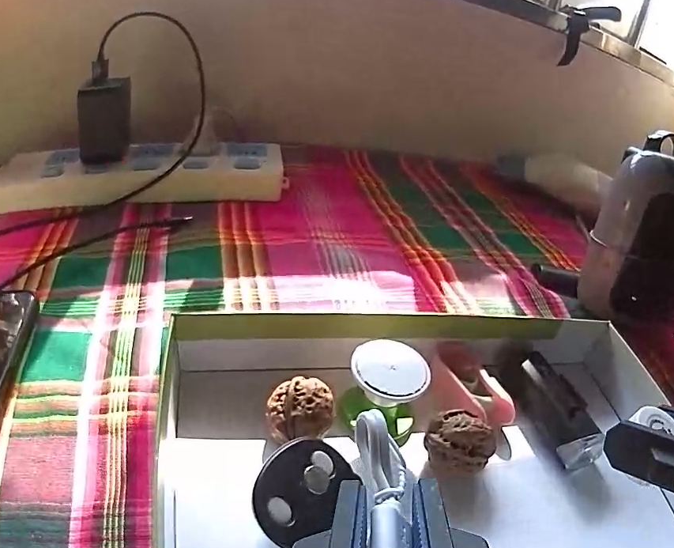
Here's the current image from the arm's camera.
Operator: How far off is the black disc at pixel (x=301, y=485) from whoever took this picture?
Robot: 155 mm.
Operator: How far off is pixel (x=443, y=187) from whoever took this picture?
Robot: 484 mm.
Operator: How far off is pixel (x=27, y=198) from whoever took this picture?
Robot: 339 mm.
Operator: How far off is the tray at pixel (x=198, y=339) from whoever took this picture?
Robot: 213 mm.
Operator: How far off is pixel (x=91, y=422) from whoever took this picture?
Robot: 191 mm.
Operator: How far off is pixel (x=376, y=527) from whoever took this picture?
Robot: 100 mm.
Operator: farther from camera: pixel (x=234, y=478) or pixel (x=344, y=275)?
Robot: Pixel (x=344, y=275).
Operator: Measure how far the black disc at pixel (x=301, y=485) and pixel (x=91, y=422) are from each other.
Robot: 105 mm.
